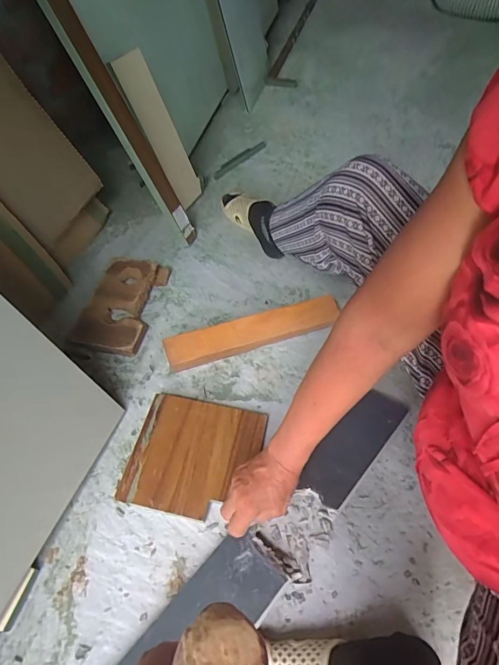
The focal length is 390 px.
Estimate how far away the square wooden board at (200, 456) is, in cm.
58.9
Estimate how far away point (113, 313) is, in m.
0.752
